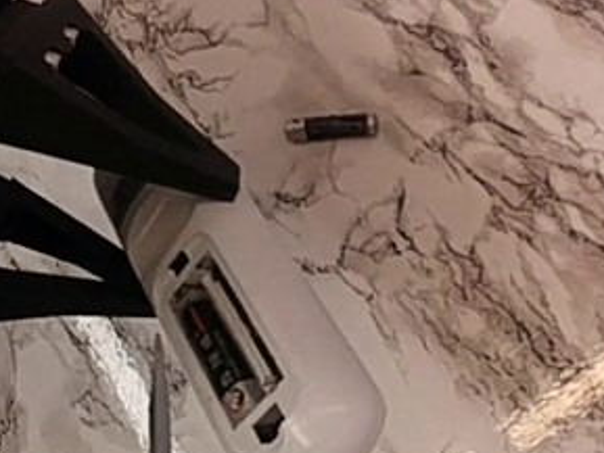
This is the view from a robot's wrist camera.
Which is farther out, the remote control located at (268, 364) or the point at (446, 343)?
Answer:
point at (446, 343)
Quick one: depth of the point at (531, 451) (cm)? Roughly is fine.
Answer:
27
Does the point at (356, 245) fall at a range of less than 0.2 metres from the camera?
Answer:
No
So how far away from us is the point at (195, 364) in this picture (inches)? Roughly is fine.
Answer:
8
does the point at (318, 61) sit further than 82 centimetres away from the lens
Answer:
No
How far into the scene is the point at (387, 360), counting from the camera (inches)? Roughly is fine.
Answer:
12
